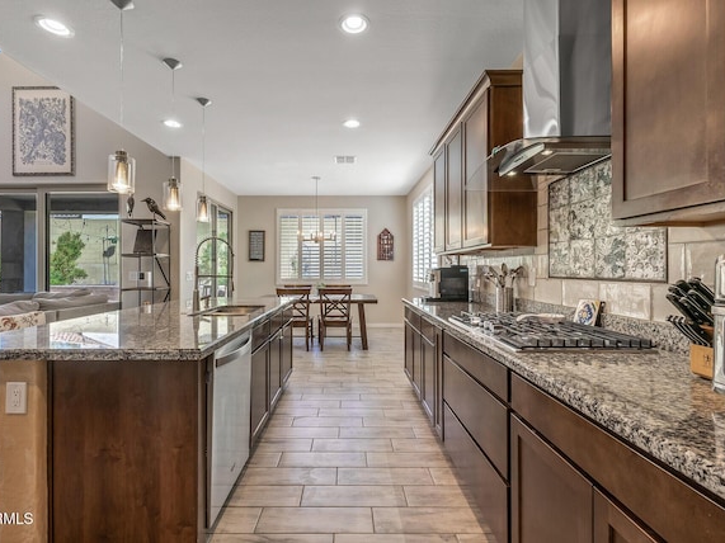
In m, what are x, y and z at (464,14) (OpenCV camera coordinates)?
(0.60, -1.52, 2.39)

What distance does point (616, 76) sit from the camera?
129cm

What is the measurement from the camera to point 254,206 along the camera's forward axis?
8.20 metres

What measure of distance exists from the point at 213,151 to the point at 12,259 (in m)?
3.73

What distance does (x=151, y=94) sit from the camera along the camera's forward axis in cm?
344

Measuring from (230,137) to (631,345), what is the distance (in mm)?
4346

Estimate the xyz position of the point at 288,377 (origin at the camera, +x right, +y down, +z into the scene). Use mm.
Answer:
(-739, 1054, 3977)

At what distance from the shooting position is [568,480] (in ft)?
3.43

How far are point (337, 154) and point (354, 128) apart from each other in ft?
3.25

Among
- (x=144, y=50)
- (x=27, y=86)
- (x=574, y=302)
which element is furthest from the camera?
(x=27, y=86)

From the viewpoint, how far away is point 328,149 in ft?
16.4

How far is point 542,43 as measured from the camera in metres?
1.88

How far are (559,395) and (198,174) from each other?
606 cm

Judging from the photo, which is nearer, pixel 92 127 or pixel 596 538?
pixel 596 538

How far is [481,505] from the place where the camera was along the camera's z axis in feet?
5.74

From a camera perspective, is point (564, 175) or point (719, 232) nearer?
point (719, 232)

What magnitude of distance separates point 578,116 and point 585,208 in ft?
1.78

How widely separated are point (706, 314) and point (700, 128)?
0.50 metres

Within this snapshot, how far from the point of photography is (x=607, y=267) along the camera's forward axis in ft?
6.29

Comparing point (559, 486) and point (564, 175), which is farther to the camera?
point (564, 175)

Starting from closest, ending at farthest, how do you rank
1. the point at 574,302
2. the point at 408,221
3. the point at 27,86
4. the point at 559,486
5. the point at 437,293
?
the point at 559,486 → the point at 574,302 → the point at 437,293 → the point at 27,86 → the point at 408,221

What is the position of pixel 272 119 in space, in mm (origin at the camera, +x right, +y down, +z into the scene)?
(-915, -1533, 4021)

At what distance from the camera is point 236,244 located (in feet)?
26.6
